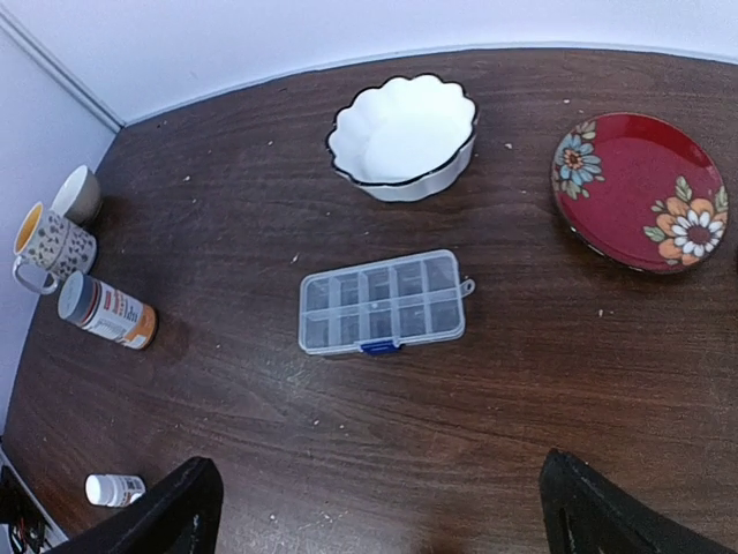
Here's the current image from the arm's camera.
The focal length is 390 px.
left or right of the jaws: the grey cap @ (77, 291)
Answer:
left
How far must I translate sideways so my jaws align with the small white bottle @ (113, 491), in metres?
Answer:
left 0.251 m
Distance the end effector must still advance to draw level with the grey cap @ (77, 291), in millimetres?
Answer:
207 mm
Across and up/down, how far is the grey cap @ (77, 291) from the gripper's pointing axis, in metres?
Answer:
left 0.289 m and down 0.049 m
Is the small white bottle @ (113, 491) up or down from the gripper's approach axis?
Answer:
down
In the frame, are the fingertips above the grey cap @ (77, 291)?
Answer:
no
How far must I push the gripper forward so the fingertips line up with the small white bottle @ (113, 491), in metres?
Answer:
0.106 m
